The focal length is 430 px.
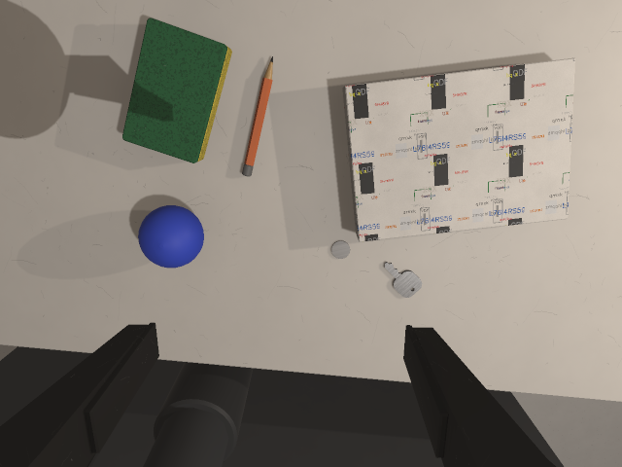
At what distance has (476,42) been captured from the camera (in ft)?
1.229

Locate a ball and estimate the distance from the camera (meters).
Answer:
(171,236), 0.366 meters

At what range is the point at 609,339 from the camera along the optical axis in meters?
0.453

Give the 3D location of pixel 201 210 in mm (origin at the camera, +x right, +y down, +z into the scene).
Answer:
(-105, -22, 415)

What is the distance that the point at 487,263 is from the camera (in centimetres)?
43.0

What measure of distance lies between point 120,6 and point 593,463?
182.5 cm

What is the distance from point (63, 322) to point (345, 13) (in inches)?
16.00

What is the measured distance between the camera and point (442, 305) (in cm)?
44.3

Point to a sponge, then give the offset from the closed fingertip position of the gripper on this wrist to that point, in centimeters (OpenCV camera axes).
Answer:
(176, 91), offset (-10.3, -14.7, 23.8)

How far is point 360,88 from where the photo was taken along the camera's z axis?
354mm

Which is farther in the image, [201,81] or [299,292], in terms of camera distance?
[299,292]

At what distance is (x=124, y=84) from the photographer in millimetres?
384

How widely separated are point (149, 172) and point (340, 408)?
58.7 centimetres

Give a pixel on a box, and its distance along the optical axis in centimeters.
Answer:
(461, 150), 36.8 centimeters

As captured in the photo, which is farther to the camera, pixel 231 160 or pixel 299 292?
pixel 299 292

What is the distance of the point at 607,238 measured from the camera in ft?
1.388

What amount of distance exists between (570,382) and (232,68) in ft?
1.548

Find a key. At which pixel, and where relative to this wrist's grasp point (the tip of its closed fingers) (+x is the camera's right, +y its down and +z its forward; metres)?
(404, 281), offset (0.102, 0.018, 0.311)

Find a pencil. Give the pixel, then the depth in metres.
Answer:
[258, 121], 0.385 metres

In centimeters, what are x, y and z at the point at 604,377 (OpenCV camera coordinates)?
(31.5, 15.5, 46.6)

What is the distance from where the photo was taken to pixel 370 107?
35.9 centimetres

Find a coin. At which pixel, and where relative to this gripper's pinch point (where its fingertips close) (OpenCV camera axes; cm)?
(340,249), offset (3.7, -1.4, 30.3)

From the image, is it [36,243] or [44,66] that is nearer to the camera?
[44,66]
